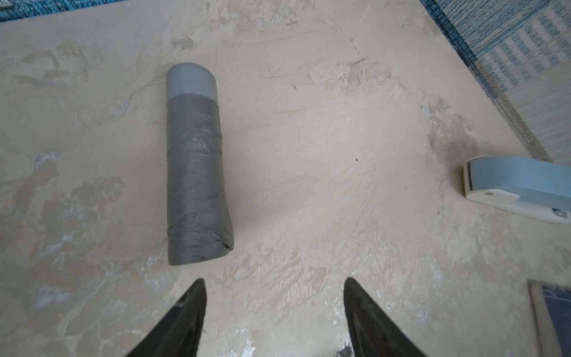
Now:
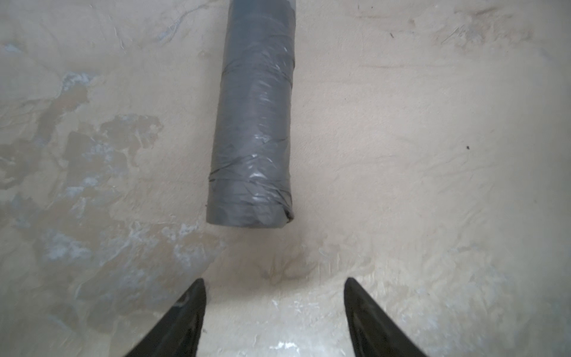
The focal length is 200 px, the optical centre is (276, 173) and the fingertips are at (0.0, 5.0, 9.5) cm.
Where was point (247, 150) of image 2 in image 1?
[190, 209]
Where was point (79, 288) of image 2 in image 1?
[66, 326]
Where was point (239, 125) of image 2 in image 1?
[182, 193]
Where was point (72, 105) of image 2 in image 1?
[44, 179]
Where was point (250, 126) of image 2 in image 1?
[190, 192]
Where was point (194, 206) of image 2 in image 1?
[157, 241]
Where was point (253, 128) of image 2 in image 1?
[192, 193]
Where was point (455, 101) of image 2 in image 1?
[344, 128]
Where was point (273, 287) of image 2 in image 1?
[226, 289]
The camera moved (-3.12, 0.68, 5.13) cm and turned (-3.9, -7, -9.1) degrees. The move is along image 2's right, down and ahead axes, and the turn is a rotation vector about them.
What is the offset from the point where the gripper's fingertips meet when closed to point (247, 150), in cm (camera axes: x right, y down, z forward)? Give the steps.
Same point in image 1: (190, 209)
Lens distortion: small
Without the rotation = (190, 209) rotated by (3.9, 7, 9.1) degrees = (215, 182)
Parallax in x = 215 - 247 = -32 px
Pixels from centre = 215 - 276 = -61 px
Depth = (focal length * move right - pixels from centre * move ahead) / parallax = (200 * (-3.12) - (-61) * 5.13) / (-32) = (-624 - (-312.93)) / (-32) = -311.07 / (-32) = 9.7 cm
Right of the camera = (x - centre x) * depth / focal length = (247 - 276) * 9.7 / 200 = -1.4 cm
Down from the camera = (y - centre y) * depth / focal length = (150 - 173) * 9.7 / 200 = -1.1 cm
Offset = (right, down, depth) - fingertips = (-1.4, -1.1, 9.7) - (0.0, 5.0, 9.5) = (-1.4, -6.1, 0.2) cm
Between the fingers? no
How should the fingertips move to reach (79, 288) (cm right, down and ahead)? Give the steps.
Same point in image 1: (66, 326)
Lens distortion: small, but non-square pixels can throw off triangulation
Estimated depth: about 11.2 cm
Right of the camera: about -11.0 cm
Down from the camera: about 6.1 cm
Offset = (right, down, depth) - fingertips = (-11.0, 6.1, 11.2) - (0.0, 5.0, 9.5) = (-11.0, 1.1, 1.7) cm
Between the fingers? no
